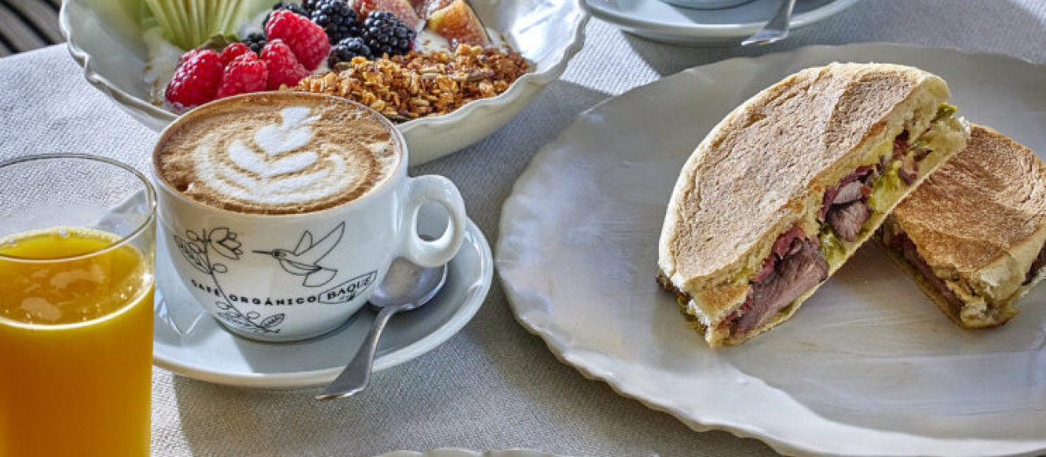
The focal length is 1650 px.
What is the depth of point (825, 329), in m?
0.684
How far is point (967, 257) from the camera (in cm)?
70.2
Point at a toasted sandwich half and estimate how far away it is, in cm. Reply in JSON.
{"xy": [796, 189], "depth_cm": 70.5}
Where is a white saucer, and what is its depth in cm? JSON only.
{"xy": [322, 352], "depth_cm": 63.0}
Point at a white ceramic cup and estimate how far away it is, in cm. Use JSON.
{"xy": [302, 251], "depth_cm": 59.3}
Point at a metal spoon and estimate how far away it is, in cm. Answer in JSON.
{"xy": [388, 303], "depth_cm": 64.8}
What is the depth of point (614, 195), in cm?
75.1
